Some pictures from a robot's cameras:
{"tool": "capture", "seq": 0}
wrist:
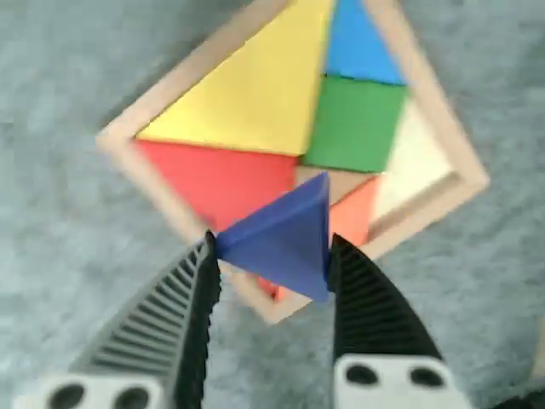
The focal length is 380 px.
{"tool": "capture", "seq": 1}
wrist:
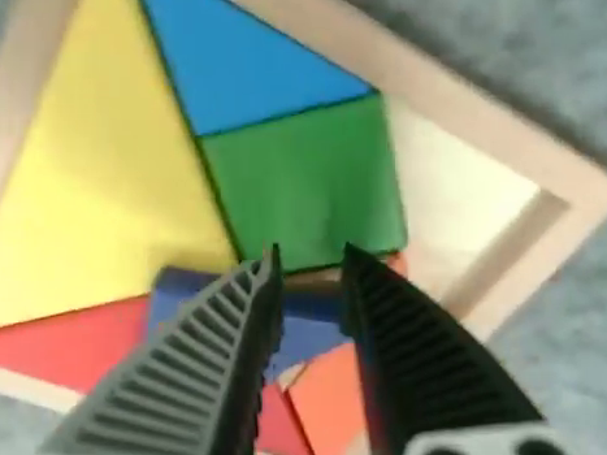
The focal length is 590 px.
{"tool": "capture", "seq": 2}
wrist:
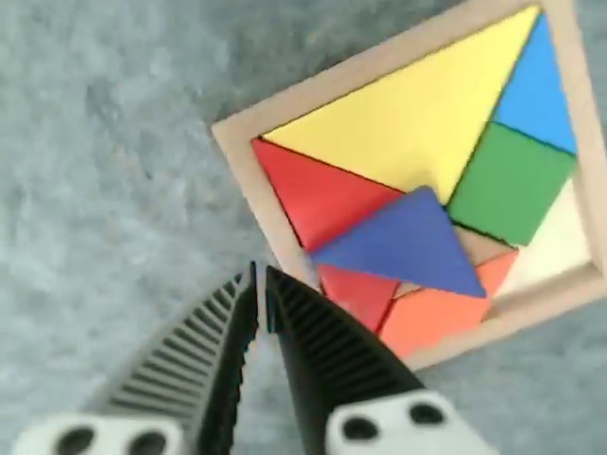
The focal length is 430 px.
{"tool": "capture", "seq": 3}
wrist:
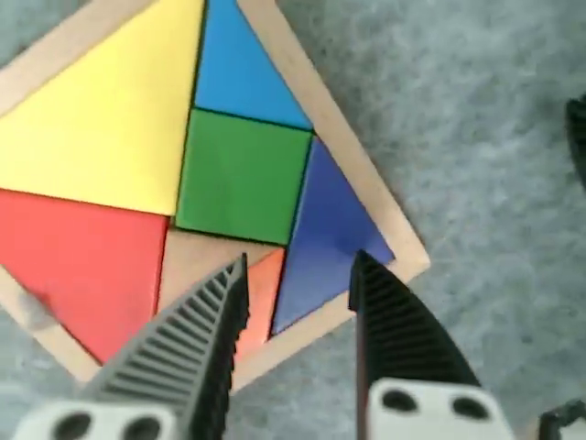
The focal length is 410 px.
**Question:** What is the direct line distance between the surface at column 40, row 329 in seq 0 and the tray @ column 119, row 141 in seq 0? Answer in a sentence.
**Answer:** The distance separating the surface at column 40, row 329 in seq 0 and the tray @ column 119, row 141 in seq 0 is roughly 122 millimetres.

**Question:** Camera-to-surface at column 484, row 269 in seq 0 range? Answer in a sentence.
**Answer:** The depth of the surface at column 484, row 269 in seq 0 is 186 millimetres.

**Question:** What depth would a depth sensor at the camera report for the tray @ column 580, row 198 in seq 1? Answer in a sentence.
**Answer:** The scene depth at the tray @ column 580, row 198 in seq 1 is 124 millimetres.

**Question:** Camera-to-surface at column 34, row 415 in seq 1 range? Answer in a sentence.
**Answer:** The distance from the camera to the surface at column 34, row 415 in seq 1 comes out to 173 millimetres.

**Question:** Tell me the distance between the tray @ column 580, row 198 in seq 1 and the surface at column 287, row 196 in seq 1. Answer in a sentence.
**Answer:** A string stretched from the tray @ column 580, row 198 in seq 1 to the surface at column 287, row 196 in seq 1 would measure 64 millimetres.

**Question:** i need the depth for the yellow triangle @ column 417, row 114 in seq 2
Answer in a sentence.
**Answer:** The scene depth at the yellow triangle @ column 417, row 114 in seq 2 is 147 millimetres.

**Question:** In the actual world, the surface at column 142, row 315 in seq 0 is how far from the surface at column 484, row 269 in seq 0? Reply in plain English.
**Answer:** Straight-line distance, the surface at column 142, row 315 in seq 0 to the surface at column 484, row 269 in seq 0: 163 millimetres.

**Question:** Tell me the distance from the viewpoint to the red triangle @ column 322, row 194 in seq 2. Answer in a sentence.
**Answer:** The red triangle @ column 322, row 194 in seq 2 has a depth from the camera of 154 millimetres.

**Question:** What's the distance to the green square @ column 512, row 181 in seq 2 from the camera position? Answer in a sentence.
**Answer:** Looking through the camera, the green square @ column 512, row 181 in seq 2 is about 154 millimetres away.

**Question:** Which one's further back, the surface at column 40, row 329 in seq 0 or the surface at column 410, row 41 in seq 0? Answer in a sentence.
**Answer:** Depth comparison of the surface at column 40, row 329 in seq 0 and the surface at column 410, row 41 in seq 0: the farther is the surface at column 40, row 329 in seq 0.

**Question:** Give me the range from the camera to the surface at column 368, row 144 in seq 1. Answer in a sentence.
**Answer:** The surface at column 368, row 144 in seq 1 lies at roughly 120 millimetres from the camera.

